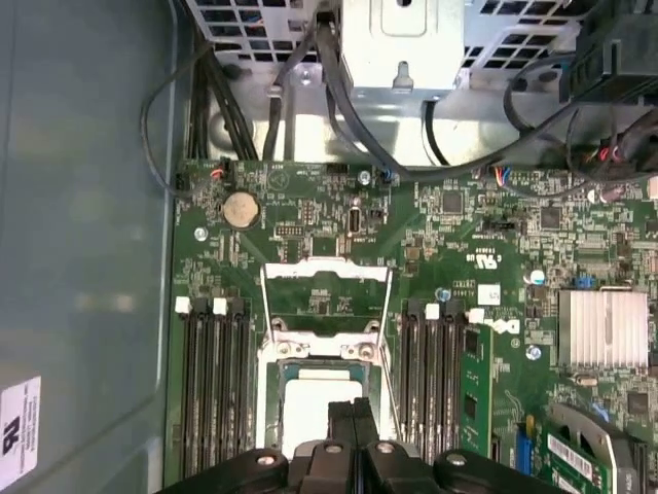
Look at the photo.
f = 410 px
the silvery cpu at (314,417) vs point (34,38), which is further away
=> the silvery cpu at (314,417)
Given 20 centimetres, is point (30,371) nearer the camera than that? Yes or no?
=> yes
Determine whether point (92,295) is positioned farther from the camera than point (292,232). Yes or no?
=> no
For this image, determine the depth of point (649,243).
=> 23.6 centimetres.
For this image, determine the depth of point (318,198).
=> That's 23.9 centimetres.
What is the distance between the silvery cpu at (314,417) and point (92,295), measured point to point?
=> Approximately 12.9 centimetres.
